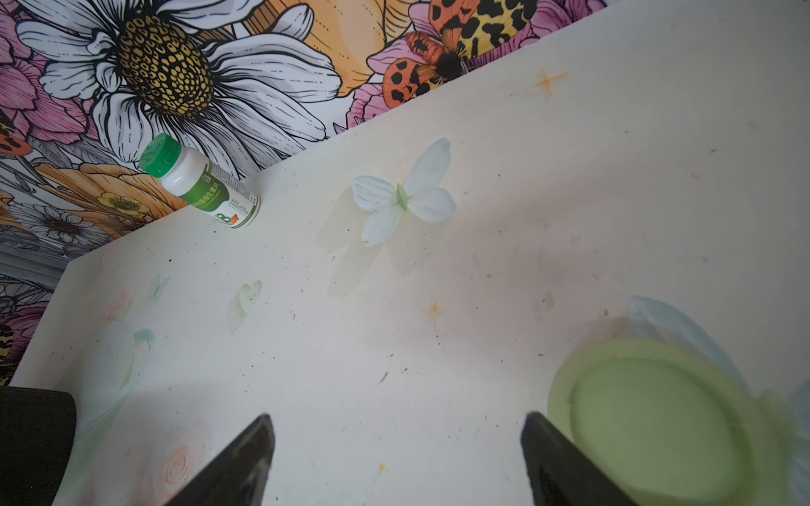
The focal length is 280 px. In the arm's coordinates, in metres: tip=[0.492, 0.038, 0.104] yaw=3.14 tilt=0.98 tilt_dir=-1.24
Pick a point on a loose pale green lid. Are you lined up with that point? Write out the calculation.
Loose pale green lid: at (648, 420)
Going straight down, the gripper lands at: (467, 418)
Error right in the image: about 0.087 m
Error up in the image: about 0.001 m
Image right, in the arm's axes = (cos(yaw), sin(yaw)) = (cos(3.14), sin(3.14)) = (-1.000, 0.002)
Image up, in the arm's axes = (-sin(yaw), cos(yaw)) = (-0.002, -1.000)
Move = error right * image right + error up * image up = 0.087 * (-1.000, 0.002) + 0.001 * (-0.002, -1.000) = (-0.087, -0.001) m
Target = tip + move = (0.492, 0.038) + (-0.087, -0.001) = (0.405, 0.037) m
Distance to move = sqrt((-0.087)^2 + (-0.001)^2) = 0.087 m
Lined up (within 0.02 m)? 0.087 >= 0.02, so no
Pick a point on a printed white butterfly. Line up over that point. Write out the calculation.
Printed white butterfly: at (404, 196)
Going straight down, the gripper lands at: (467, 418)
Error right in the image: about -0.041 m
Error up in the image: about 0.168 m
Image right, in the arm's axes = (cos(yaw), sin(yaw)) = (cos(3.14), sin(3.14)) = (-1.000, 0.002)
Image up, in the arm's axes = (-sin(yaw), cos(yaw)) = (-0.002, -1.000)
Move = error right * image right + error up * image up = -0.041 * (-1.000, 0.002) + 0.168 * (-0.002, -1.000) = (0.041, -0.168) m
Target = tip + move = (0.492, 0.038) + (0.041, -0.168) = (0.533, -0.130) m
Distance to move = sqrt(0.041^2 + (-0.168)^2) = 0.173 m
Lined up already (within 0.02 m)? 0.173 >= 0.02, so no
